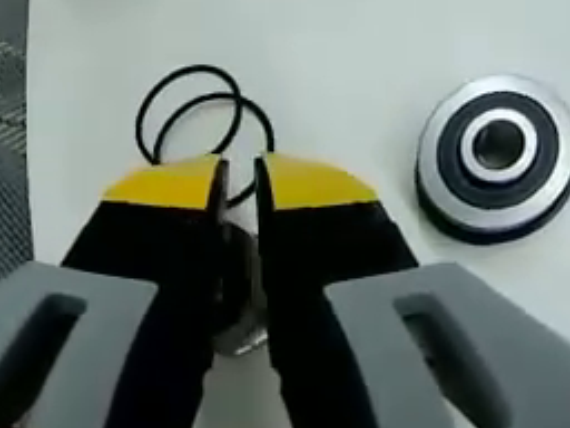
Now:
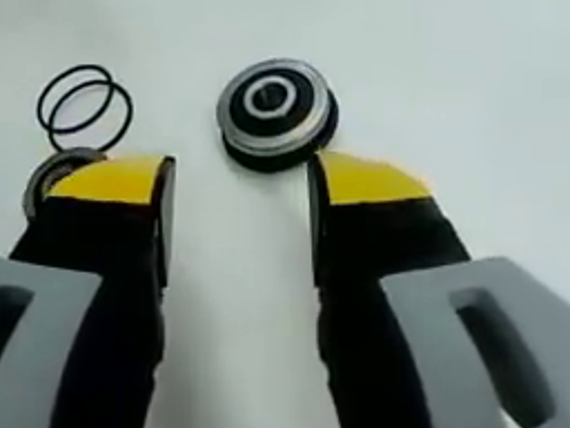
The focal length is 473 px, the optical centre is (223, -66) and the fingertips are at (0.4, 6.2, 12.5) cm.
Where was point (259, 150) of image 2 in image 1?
[484, 226]
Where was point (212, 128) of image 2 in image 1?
[404, 177]
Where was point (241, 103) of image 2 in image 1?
[453, 152]
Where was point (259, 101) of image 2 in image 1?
[481, 151]
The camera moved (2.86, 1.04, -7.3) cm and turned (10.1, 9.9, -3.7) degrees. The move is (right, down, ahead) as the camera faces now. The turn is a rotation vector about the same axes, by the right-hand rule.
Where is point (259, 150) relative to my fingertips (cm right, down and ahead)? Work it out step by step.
Same point in image 1: (484, 226)
Lens distortion: too large to triangulate
Depth by eye ≈ 14.9 cm
Right of the camera ≈ 1.2 cm
Down from the camera ≈ 7.3 cm
From the fingertips = (right, down, depth) − fingertips = (1.2, 7.3, 14.9) − (0.4, 6.2, 12.5) = (0.8, 1.1, 2.4) cm
Is that point where the fingertips would close? no
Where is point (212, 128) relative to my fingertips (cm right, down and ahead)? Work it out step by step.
Same point in image 1: (404, 177)
Lens distortion: too large to triangulate
Depth by eye ≈ 18.0 cm
Right of the camera ≈ -0.4 cm
Down from the camera ≈ 7.8 cm
From the fingertips = (right, down, depth) − fingertips = (-0.4, 7.8, 18.0) − (0.4, 6.2, 12.5) = (-0.8, 1.6, 5.5) cm
Is that point where the fingertips would close? no
